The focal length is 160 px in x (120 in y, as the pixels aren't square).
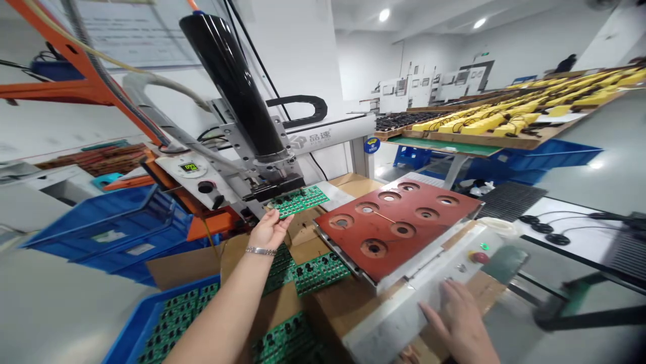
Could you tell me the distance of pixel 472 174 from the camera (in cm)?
171.4

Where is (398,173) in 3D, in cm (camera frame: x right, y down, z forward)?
(99.4, -17.0, 216.6)

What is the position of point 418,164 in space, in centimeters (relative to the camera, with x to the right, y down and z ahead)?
(124.6, -34.1, 212.5)

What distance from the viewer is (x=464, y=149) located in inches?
34.61

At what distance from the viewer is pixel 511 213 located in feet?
2.121

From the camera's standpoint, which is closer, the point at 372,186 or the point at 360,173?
the point at 372,186

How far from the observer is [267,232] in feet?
1.043

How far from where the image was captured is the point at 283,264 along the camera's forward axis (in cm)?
52.1

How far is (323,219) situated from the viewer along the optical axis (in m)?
0.388

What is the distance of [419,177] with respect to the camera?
4.937ft

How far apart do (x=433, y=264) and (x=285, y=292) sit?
0.412 metres

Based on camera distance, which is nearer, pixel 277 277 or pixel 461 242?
pixel 461 242

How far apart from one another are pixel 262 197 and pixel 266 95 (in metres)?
0.431

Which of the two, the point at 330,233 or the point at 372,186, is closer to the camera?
the point at 330,233

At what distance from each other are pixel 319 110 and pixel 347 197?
0.397 meters

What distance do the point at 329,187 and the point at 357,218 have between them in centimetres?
31.3

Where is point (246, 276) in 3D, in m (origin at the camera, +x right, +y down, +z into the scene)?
(-0.134, 0.210, 0.267)

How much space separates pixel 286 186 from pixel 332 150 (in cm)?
48.0

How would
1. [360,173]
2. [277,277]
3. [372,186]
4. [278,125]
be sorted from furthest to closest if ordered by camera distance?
[360,173] > [372,186] > [277,277] > [278,125]

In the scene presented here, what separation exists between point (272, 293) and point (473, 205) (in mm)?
617

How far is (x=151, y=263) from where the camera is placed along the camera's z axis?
79.6cm

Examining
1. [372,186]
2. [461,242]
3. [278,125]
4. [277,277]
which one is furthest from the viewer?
[372,186]

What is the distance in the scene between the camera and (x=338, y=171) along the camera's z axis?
83.5 cm
